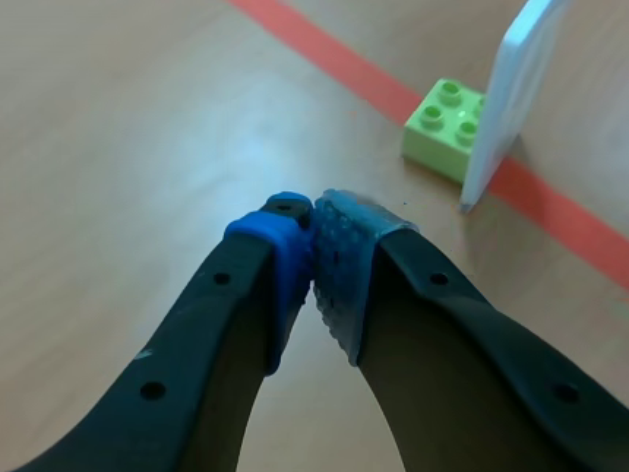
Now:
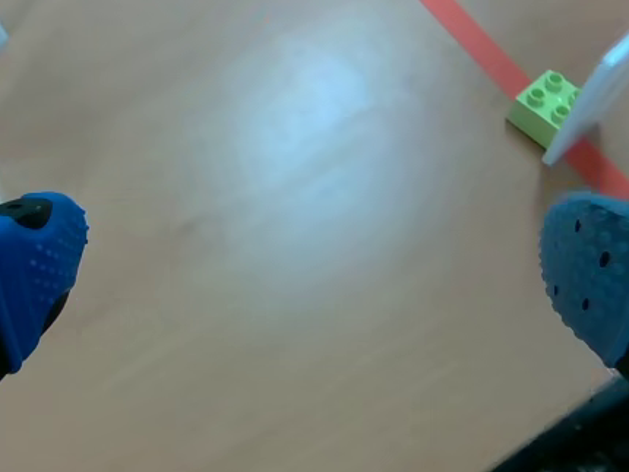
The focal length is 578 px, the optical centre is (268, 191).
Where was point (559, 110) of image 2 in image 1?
[464, 128]
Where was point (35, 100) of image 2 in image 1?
out of view
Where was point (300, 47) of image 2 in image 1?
[117, 113]
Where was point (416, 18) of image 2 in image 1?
[264, 50]
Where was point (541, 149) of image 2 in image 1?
[457, 186]
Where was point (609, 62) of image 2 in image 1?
[513, 41]
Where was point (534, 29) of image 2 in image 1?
[413, 37]
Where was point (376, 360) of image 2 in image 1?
out of view
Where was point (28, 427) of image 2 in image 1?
out of view
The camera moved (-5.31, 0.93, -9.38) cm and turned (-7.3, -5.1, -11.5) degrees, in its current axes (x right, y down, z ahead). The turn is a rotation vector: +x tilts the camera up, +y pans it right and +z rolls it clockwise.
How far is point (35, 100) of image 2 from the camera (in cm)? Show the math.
Match in image 1: out of view, so can't triangulate
Estimated depth ≈ 33.8 cm
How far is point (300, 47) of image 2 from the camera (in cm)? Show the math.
Match in image 1: (117, 113)
Lens distortion: small
Without the rotation = (117, 113) rotated by (7.3, 5.1, 11.5) degrees = (193, 15)
Shift in x = 193 − 300 = -107 px
Pixels from centre = 193 − 268 = -75 px
Depth = (focal length × move right − pixels from centre × move ahead) / shift = (578 × (-5.31) − (-75) × (-9.38)) / (-107) = (-3069.18 − 703.5) / (-107) = -3772.68 / (-107) = 35.3 cm
